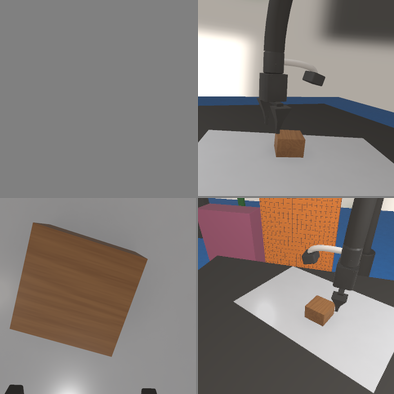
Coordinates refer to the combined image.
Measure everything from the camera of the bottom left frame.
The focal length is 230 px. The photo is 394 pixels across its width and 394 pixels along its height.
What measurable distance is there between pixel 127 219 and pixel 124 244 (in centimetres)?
1.7

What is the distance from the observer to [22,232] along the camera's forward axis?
15.9cm

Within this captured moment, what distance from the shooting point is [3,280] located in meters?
0.168

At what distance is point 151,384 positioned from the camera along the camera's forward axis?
19.3 centimetres

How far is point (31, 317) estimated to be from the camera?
131 millimetres

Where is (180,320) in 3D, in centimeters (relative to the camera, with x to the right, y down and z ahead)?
(6.4, 1.9, 17.7)

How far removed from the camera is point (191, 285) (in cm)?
16.9

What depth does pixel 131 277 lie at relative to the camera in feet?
0.408

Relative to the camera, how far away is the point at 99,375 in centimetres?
19.1

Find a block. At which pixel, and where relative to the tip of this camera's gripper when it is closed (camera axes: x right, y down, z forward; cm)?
(75,289), offset (-0.4, -5.6, 0.4)

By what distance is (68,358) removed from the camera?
0.186 m

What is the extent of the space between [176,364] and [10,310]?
141 millimetres

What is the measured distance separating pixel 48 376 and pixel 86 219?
130 mm

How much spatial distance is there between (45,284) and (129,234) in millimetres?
71

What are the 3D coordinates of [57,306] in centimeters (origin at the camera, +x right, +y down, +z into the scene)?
(-2.3, 0.6, 12.9)
